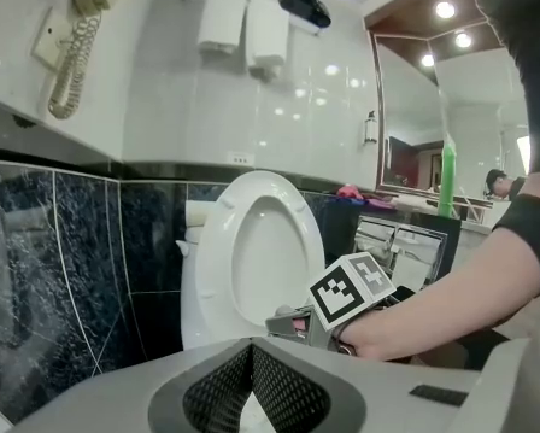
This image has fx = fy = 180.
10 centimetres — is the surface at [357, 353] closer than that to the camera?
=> nope
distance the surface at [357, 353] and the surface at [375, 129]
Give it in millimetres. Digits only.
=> 957
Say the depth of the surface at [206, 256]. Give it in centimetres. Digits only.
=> 36.7
